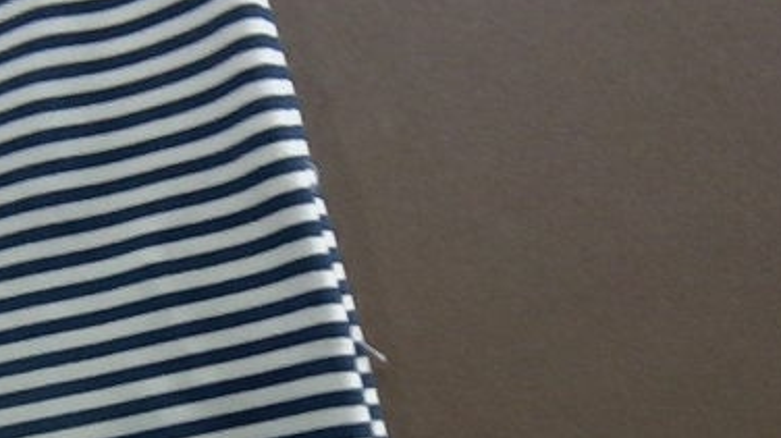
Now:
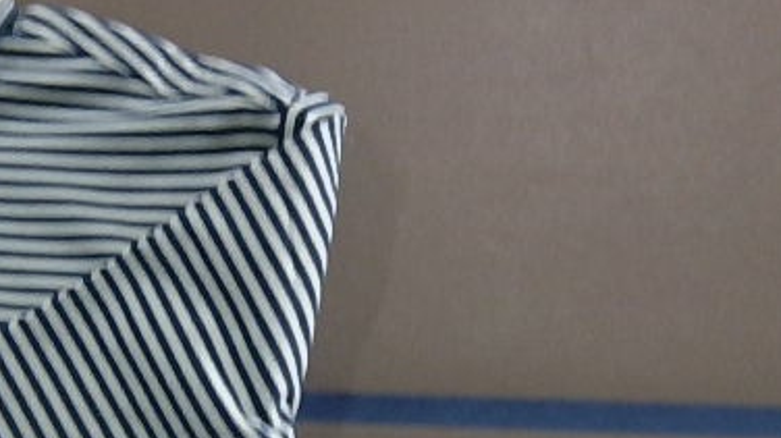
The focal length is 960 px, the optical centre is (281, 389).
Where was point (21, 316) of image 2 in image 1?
out of view
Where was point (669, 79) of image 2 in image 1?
out of view
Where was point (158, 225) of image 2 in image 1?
out of view
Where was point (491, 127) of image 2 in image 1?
out of view
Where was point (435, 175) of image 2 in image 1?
out of view
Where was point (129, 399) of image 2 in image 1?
out of view
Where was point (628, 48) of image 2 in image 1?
out of view
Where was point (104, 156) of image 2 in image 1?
out of view
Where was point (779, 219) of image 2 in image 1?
out of view
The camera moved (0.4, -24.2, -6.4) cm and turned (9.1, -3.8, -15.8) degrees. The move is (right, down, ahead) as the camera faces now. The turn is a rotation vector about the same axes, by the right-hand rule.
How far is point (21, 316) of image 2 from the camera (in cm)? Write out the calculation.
Same point in image 1: out of view, so can't triangulate
Depth ~ 30.4 cm
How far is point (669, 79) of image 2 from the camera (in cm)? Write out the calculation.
Same point in image 1: out of view, so can't triangulate
Depth ~ 32.3 cm
